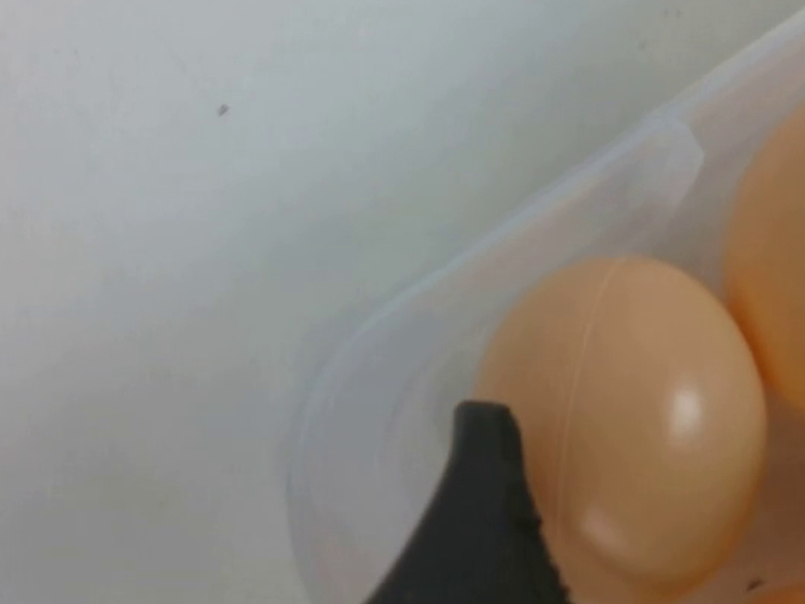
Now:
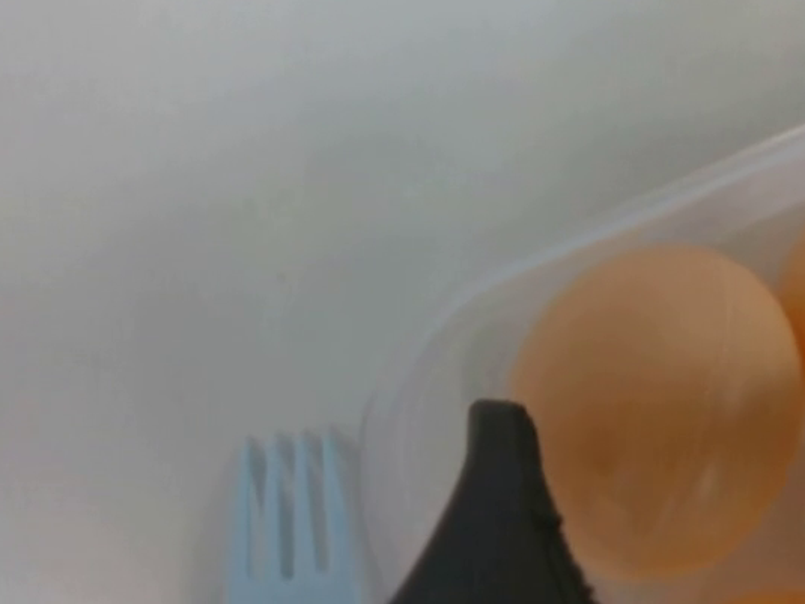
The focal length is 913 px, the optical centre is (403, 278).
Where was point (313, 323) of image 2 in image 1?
[209, 535]
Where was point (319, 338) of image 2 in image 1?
[219, 548]
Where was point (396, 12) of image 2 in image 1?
[198, 213]
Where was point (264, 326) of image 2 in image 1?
[164, 554]
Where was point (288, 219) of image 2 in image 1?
[157, 441]
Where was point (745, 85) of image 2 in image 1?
[533, 169]
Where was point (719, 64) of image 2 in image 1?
[503, 157]
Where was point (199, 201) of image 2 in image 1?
[71, 452]
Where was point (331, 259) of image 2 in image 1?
[208, 467]
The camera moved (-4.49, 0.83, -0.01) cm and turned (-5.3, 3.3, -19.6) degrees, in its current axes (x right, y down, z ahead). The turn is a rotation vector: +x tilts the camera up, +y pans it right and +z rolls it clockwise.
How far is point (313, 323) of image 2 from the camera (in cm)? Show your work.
In image 1: (209, 535)
Lens distortion: small
Without the rotation = (209, 535) rotated by (5.3, -3.3, 19.6) degrees = (97, 363)
Parallax in x = 97 - 313 = -216 px
Pixels from centre = 97 - 403 = -306 px
Depth = (focal length * move right - pixels from centre * move ahead) / parallax = (913 * (-4.49) - (-306) * (-0.01)) / (-216) = (-4099.37 - 3.06) / (-216) = -4102.43 / (-216) = 19.0 cm
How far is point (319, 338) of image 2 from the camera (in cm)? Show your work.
In image 1: (219, 548)
Lens distortion: small
Without the rotation = (219, 548) rotated by (5.3, -3.3, 19.6) degrees = (103, 378)
Parallax in x = 103 - 319 = -216 px
Pixels from centre = 103 - 403 = -300 px
Depth = (focal length * move right - pixels from centre * move ahead) / parallax = (913 * (-4.49) - (-300) * (-0.01)) / (-216) = (-4099.37 - 3) / (-216) = -4102.37 / (-216) = 19.0 cm
